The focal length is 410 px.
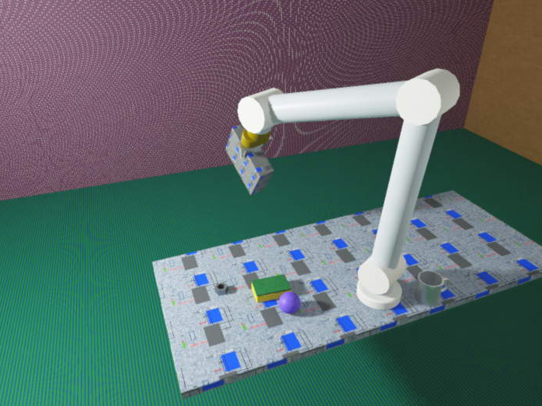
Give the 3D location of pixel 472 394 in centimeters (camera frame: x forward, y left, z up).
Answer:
(187.5, -92.1, -87.7)

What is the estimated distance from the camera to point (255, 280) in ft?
4.441

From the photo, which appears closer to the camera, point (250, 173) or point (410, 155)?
point (410, 155)

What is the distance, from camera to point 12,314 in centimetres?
236.5

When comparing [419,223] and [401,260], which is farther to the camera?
[419,223]

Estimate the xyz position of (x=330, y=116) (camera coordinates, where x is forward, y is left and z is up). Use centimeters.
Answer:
(108.9, -15.6, 22.9)

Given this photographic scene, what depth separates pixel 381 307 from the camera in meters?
1.269

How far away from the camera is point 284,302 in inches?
48.68

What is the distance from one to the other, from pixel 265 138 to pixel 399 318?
700mm

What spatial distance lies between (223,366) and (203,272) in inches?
16.10

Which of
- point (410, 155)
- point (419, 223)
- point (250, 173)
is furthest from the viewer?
point (419, 223)

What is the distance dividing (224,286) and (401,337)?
124.1 centimetres

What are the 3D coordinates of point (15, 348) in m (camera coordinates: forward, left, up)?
(2.153, 1.343, -0.764)

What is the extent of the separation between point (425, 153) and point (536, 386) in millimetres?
1568

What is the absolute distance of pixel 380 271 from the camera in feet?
3.969

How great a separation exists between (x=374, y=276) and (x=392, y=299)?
0.103m

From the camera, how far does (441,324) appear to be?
223.8cm

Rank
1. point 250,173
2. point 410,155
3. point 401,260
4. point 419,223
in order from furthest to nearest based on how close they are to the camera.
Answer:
point 419,223 → point 250,173 → point 401,260 → point 410,155

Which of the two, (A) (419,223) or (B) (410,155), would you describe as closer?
(B) (410,155)

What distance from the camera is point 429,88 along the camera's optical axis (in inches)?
35.69

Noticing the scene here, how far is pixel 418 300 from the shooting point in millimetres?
1296

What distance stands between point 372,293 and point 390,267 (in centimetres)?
12.1

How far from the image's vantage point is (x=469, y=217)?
1712mm
